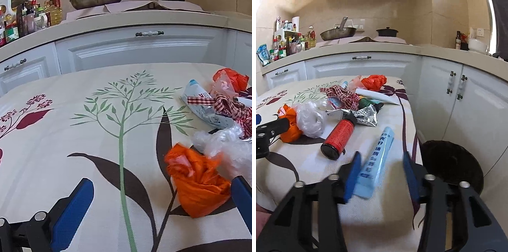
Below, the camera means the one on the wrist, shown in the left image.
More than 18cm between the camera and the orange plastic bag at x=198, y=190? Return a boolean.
false
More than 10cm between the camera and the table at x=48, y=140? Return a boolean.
true
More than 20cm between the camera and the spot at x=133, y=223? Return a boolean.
false
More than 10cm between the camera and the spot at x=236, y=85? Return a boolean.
true
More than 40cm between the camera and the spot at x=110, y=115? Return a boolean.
false
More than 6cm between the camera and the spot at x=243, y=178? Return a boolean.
true
